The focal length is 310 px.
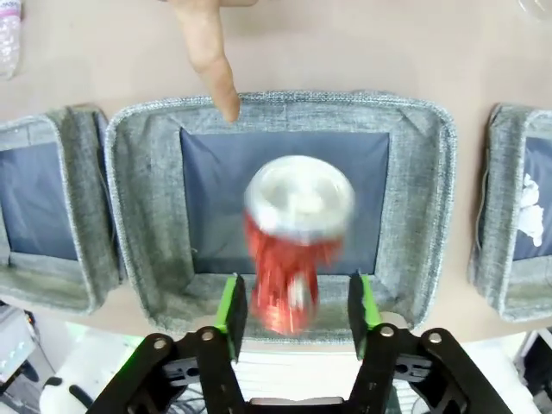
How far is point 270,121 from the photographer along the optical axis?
0.942ft

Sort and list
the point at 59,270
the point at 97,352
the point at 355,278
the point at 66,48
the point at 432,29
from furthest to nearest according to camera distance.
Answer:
the point at 97,352, the point at 59,270, the point at 66,48, the point at 432,29, the point at 355,278

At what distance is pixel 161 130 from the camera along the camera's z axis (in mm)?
289

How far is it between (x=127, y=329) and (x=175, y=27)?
401 millimetres

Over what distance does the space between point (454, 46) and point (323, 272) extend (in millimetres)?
287

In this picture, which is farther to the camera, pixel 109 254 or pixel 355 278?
pixel 109 254

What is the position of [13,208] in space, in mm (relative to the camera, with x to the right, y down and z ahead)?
(-397, -6, 348)

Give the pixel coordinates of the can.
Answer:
(293, 234)

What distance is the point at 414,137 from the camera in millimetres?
271

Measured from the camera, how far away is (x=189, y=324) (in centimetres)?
29.7

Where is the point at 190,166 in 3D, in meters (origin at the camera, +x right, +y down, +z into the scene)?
(-0.089, -0.046, 0.308)

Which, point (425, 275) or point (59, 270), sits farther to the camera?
point (59, 270)

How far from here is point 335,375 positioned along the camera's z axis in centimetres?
58.1

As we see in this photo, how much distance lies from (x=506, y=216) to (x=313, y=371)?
0.49m

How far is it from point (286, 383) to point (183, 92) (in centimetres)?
58.4

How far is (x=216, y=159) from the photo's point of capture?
0.30 meters

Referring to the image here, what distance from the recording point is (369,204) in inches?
12.23

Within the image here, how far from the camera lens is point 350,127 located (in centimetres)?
28.6
